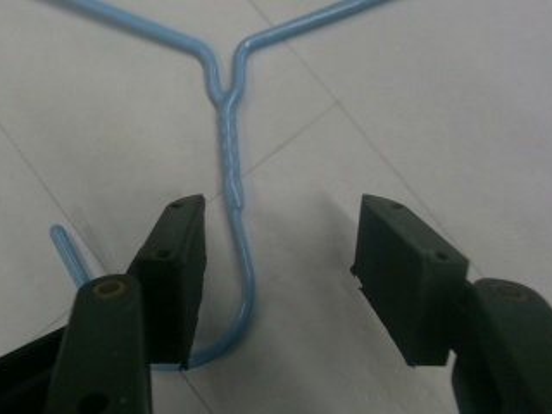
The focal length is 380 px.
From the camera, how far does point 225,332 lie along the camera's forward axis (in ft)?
0.39

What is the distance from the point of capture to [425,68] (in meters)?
0.13

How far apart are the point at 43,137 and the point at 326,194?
0.10 meters

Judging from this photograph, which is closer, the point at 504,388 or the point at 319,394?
the point at 504,388

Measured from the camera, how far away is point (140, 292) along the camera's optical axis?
0.206ft

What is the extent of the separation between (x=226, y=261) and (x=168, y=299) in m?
0.05

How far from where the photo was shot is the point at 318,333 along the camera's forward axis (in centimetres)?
11.9

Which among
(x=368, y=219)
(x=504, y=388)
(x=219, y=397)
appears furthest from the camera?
(x=219, y=397)

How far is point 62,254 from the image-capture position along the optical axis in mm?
117

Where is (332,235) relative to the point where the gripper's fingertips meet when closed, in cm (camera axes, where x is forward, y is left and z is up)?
(0.9, -1.7, -0.3)

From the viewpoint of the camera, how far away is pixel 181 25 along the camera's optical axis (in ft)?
0.41

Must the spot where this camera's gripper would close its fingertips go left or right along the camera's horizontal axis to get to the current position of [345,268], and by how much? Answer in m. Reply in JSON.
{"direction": "right", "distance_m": 0.022}

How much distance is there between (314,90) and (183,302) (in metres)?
0.08

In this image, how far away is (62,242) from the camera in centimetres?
11.7

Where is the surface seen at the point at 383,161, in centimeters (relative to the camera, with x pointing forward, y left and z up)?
(12.4, -3.4, 1.5)

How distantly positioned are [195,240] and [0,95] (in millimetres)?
96

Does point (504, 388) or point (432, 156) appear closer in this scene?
point (504, 388)

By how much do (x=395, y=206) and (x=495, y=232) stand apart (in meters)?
0.05

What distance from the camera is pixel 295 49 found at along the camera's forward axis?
12.5 centimetres

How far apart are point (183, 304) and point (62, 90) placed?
0.09 metres

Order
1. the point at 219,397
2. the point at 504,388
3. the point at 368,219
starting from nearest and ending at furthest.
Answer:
the point at 504,388 < the point at 368,219 < the point at 219,397

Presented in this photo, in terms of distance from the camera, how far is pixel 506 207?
0.408 ft

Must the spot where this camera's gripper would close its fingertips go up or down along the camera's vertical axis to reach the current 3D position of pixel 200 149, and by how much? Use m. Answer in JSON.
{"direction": "up", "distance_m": 0.025}

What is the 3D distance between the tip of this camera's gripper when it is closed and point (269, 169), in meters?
0.02

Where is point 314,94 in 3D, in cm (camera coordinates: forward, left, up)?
(12.4, -1.3, 3.7)

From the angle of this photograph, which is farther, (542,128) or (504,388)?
(542,128)

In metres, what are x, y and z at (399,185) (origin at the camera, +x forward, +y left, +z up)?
(0.123, -0.039, 0.007)
